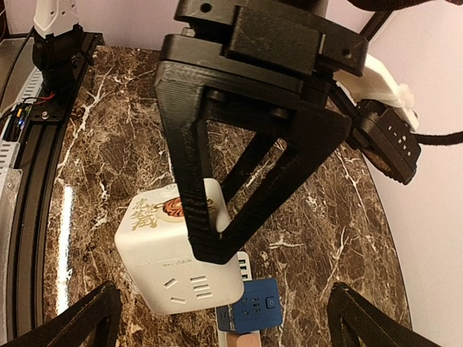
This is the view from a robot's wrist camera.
What's the spacing between the jaw tips and the white cube adapter at pixel x=176, y=283?
[A] 3.3 cm [B] 7.1 cm [C] 1.5 cm [D] 0.7 cm
[A] 3.3 cm

Compare the blue cube plug and the white power strip at pixel x=247, y=265: which is nearer the fingertips?
[A] the white power strip [B] the blue cube plug
[B] the blue cube plug

